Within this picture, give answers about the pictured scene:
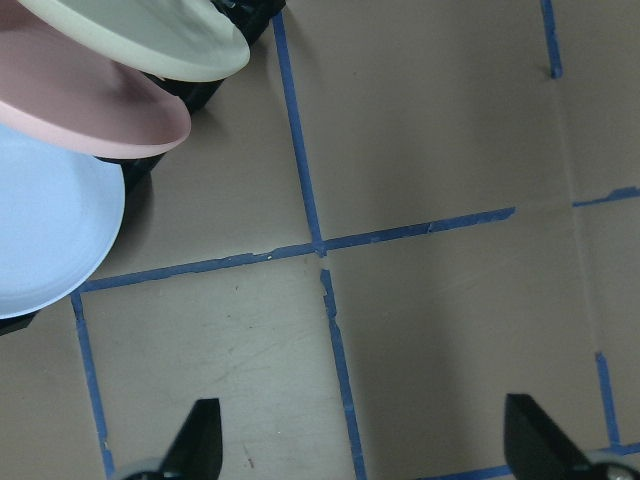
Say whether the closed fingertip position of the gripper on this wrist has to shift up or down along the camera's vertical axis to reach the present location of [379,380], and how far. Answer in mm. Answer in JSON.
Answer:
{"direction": "down", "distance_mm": 75}

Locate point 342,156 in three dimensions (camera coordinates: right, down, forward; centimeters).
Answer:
(1.9, -8.0, 43.5)

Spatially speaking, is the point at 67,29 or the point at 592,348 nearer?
the point at 67,29

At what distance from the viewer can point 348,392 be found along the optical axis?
44.4 cm

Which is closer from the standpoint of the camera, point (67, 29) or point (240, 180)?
point (67, 29)

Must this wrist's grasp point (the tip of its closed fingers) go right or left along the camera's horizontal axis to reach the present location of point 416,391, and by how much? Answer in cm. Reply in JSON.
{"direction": "right", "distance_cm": 7.7}

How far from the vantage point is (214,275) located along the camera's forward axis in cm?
44.4

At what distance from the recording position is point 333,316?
441 mm

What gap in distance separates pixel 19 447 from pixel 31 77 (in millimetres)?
364

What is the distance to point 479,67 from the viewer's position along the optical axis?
0.43 metres

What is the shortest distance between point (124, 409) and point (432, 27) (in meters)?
0.47

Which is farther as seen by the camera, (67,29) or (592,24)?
(592,24)

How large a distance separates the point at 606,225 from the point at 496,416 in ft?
0.68

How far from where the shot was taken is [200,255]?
44.3 centimetres

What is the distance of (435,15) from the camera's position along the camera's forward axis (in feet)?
1.40

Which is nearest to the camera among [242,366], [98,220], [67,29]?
[67,29]

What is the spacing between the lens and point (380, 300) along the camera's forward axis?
44.0 cm

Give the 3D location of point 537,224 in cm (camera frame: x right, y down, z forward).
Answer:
(20.0, -1.6, 43.2)

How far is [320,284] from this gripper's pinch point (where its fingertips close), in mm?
281

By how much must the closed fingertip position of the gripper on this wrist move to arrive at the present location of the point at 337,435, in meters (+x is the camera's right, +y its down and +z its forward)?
(0.002, 0.129, 0.285)

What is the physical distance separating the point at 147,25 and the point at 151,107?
0.329 feet

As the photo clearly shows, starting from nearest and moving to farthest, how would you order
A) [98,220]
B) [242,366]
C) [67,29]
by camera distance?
[67,29], [98,220], [242,366]

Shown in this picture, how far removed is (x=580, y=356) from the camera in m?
0.44

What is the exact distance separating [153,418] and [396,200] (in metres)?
0.32

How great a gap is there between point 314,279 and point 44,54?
0.923 feet

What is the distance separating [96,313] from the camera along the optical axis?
17.71 inches

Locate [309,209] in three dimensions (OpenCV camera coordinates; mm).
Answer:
(-12, -31, 438)
